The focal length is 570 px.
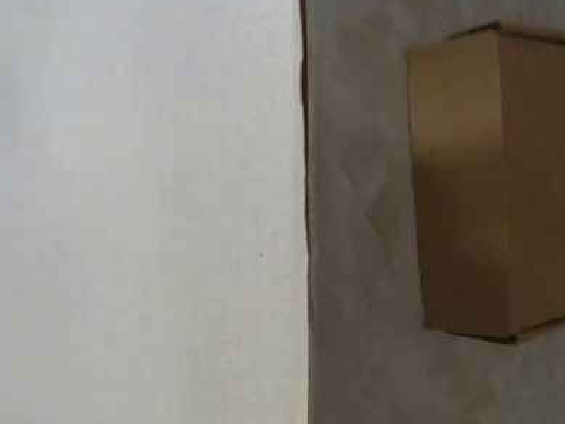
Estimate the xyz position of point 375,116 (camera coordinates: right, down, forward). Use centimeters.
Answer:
(4.7, -4.7, 29.0)

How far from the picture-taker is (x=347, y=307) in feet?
0.90

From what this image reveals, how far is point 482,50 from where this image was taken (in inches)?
10.65

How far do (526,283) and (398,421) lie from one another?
0.318 feet

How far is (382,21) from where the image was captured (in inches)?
11.58

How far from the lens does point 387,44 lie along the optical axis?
11.65 inches

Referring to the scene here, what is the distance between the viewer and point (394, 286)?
294mm

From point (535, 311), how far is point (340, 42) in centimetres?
16.3

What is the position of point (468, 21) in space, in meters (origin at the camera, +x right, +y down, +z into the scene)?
(0.107, -0.110, 0.334)

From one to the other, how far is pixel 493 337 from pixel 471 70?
0.427ft

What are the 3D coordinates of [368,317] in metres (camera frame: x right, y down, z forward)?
(0.043, 0.053, 0.283)

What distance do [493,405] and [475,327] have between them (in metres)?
0.09

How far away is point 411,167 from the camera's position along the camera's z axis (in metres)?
0.30

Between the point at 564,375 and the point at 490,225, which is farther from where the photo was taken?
the point at 564,375

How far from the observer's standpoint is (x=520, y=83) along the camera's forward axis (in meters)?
0.28

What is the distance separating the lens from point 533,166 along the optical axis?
281 millimetres

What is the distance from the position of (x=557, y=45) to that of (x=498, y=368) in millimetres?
188

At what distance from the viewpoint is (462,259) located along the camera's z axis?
285 mm

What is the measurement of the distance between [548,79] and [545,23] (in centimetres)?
11.4
